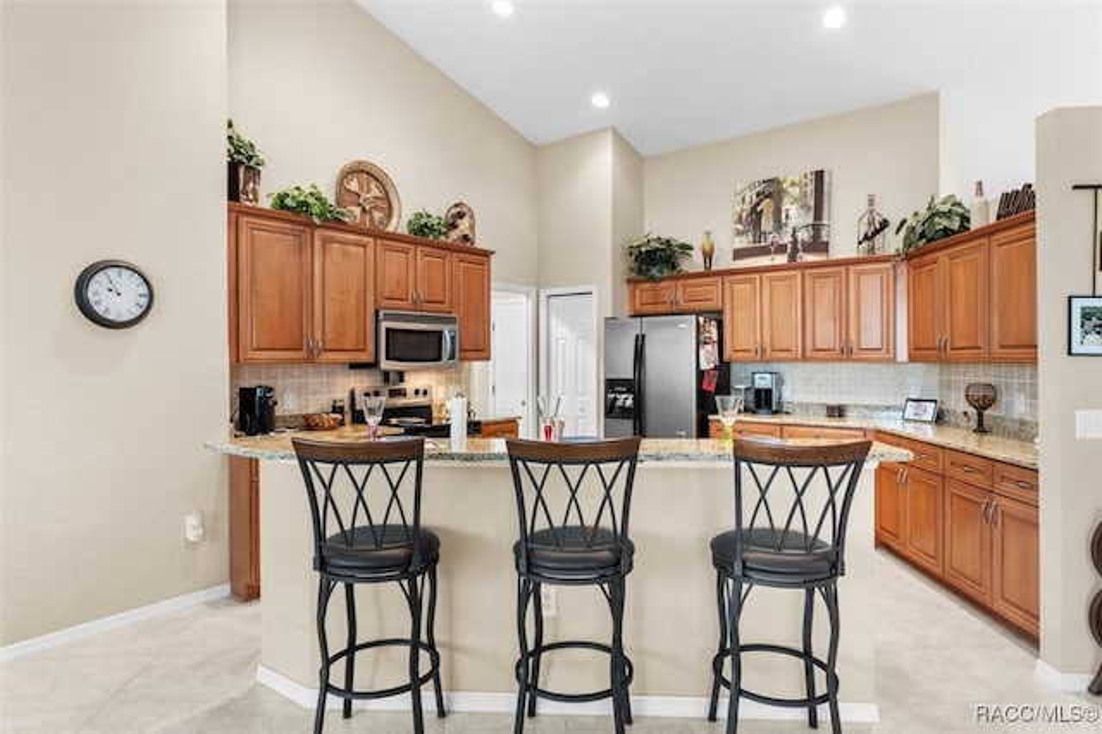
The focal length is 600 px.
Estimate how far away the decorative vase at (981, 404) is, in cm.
407.4
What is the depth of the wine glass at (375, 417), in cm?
260.4
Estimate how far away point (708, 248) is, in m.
5.805
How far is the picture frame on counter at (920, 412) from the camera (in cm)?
480.1
